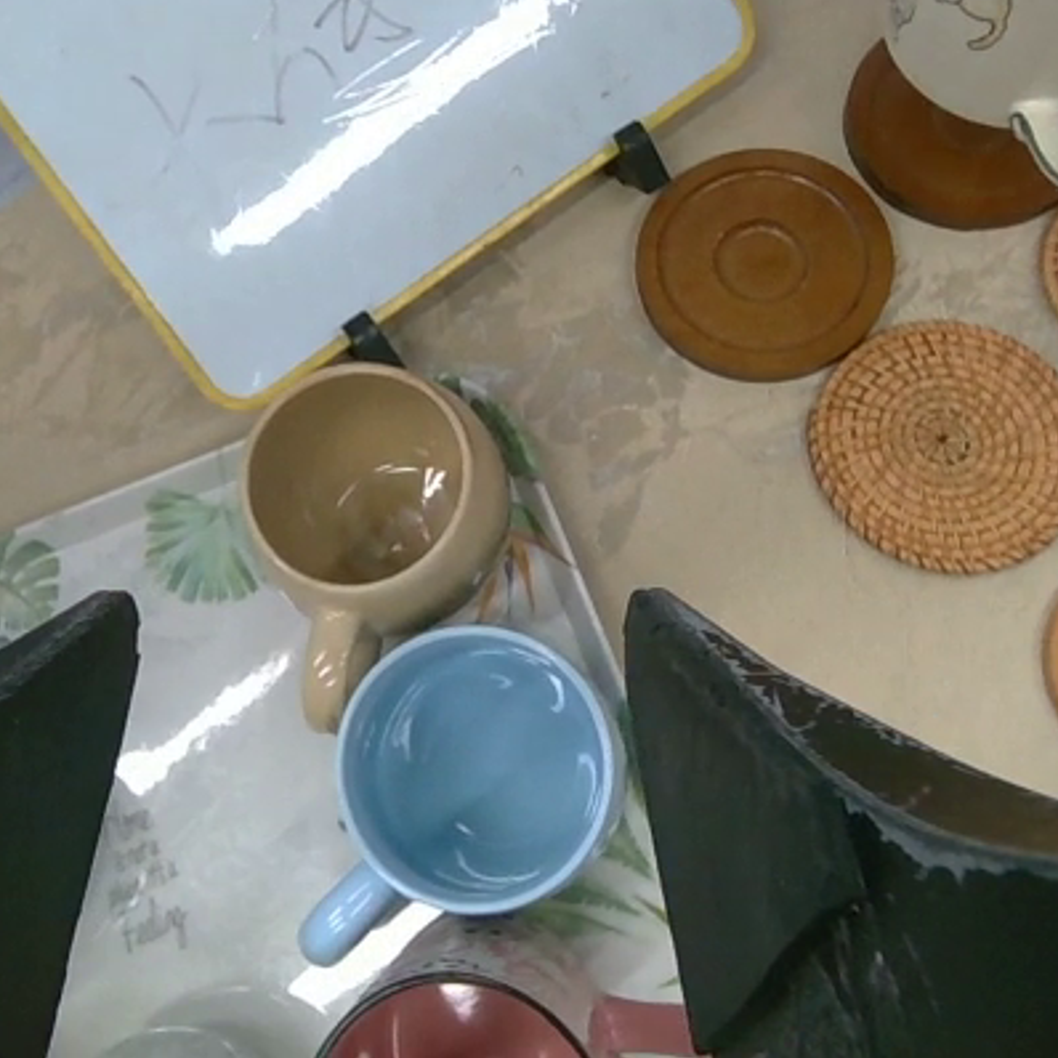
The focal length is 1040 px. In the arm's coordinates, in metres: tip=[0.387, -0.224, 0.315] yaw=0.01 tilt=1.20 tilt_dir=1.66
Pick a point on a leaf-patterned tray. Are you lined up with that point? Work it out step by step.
Leaf-patterned tray: pixel (224, 844)
Going straight down, the gripper lands at: (547, 747)
Offset right in the image ≈ -0.133 m
Offset up in the image ≈ -0.036 m
Image right, in the arm's axes = (cos(yaw), sin(yaw)) = (cos(0.01), sin(0.01)) = (1.000, 0.010)
Image up, in the arm's axes = (-sin(yaw), cos(yaw)) = (-0.010, 1.000)
Move = offset right × image right + offset up × image up = -0.133 × (1.000, 0.010) + (-0.036) × (-0.010, 1.000) = (-0.133, -0.037) m
Goal = tip + move = (0.387, -0.224) + (-0.133, -0.037) = (0.254, -0.261) m
Distance to move = √((-0.133)² + (-0.037)²) = 0.138 m
Lined up (within 0.02 m)? 0.138 ≥ 0.02, so no
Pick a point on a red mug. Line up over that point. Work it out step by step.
Red mug: pixel (485, 990)
Going straight down, the gripper lands at: (547, 747)
Offset right in the image ≈ -0.011 m
Offset up in the image ≈ -0.072 m
Image right, in the arm's axes = (cos(yaw), sin(yaw)) = (cos(0.01), sin(0.01)) = (1.000, 0.010)
Image up, in the arm's axes = (-sin(yaw), cos(yaw)) = (-0.010, 1.000)
Move = offset right × image right + offset up × image up = -0.011 × (1.000, 0.010) + (-0.072) × (-0.010, 1.000) = (-0.010, -0.072) m
Goal = tip + move = (0.387, -0.224) + (-0.010, -0.072) = (0.377, -0.296) m
Distance to move = √((-0.010)² + (-0.072)²) = 0.073 m
Lined up to begin with (within 0.02 m)? 0.073 ≥ 0.02, so no
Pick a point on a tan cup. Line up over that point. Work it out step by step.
Tan cup: pixel (373, 482)
Going straight down, the gripper lands at: (547, 747)
Offset right in the image ≈ -0.069 m
Offset up in the image ≈ 0.109 m
Image right, in the arm's axes = (cos(yaw), sin(yaw)) = (cos(0.01), sin(0.01)) = (1.000, 0.010)
Image up, in the arm's axes = (-sin(yaw), cos(yaw)) = (-0.010, 1.000)
Move = offset right × image right + offset up × image up = -0.069 × (1.000, 0.010) + 0.109 × (-0.010, 1.000) = (-0.070, 0.108) m
Goal = tip + move = (0.387, -0.224) + (-0.070, 0.108) = (0.317, -0.116) m
Distance to move = √((-0.070)² + 0.108²) = 0.129 m
Lined up to begin with (within 0.02 m)? 0.129 ≥ 0.02, so no
